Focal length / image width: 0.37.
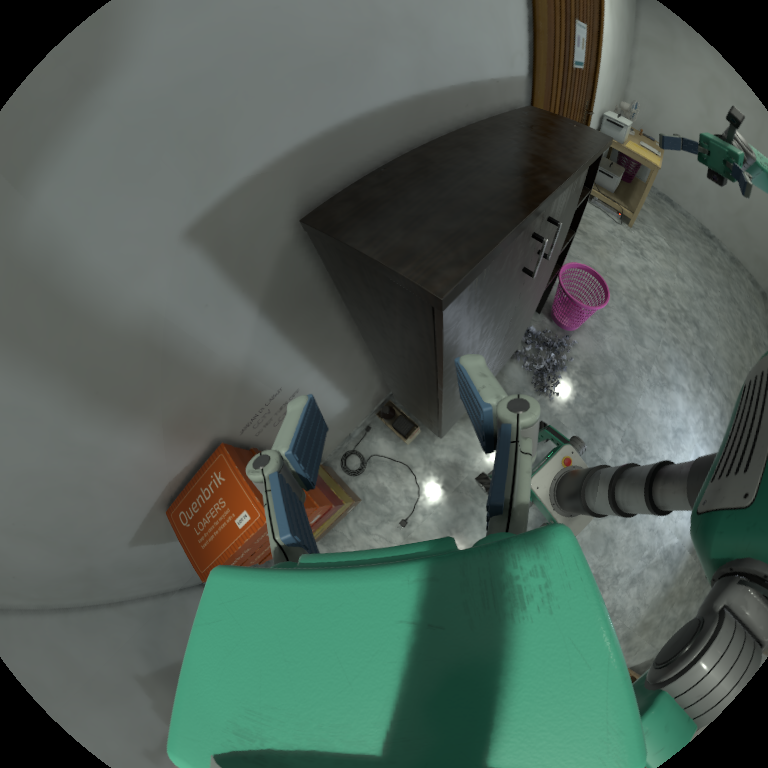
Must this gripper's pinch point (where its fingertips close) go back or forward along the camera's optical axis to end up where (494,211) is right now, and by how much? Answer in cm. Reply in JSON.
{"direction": "forward", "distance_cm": 25.0}

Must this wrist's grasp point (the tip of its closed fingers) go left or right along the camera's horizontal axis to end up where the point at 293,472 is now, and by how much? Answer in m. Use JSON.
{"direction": "left", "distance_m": 0.037}

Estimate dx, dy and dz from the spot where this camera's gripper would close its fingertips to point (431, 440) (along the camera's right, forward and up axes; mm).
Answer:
(239, 1282, -277)

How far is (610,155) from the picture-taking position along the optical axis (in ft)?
5.708

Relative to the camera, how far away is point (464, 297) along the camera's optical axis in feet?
1.275

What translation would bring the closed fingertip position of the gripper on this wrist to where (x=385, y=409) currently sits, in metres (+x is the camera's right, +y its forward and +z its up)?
(0.005, 1.164, -0.106)

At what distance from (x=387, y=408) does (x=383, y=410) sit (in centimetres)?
2.0

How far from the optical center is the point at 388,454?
1426 millimetres

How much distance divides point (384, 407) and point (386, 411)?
21mm

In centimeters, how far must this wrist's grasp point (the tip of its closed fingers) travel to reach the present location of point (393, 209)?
41.8

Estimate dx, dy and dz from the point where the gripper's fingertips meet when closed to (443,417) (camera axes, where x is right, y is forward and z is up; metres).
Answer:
(0.203, 0.831, -0.105)

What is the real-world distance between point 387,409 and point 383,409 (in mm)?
19

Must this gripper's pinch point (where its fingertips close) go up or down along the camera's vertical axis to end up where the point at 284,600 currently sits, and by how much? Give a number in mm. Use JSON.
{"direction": "down", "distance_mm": 26}

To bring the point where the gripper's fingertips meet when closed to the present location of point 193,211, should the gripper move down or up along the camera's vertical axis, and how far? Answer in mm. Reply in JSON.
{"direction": "up", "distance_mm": 279}

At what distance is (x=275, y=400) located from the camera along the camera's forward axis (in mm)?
798

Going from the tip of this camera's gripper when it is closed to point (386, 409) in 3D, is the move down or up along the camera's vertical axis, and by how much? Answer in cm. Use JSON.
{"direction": "down", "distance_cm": 10.6}

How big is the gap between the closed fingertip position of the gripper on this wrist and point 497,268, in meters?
0.395

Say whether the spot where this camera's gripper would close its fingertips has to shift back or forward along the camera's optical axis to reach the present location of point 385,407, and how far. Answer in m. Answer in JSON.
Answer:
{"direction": "forward", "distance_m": 1.168}

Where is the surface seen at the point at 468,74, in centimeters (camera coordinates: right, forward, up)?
(22.0, 39.5, 80.7)

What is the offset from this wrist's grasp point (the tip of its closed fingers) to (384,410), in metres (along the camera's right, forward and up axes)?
(0.001, 1.164, -0.111)
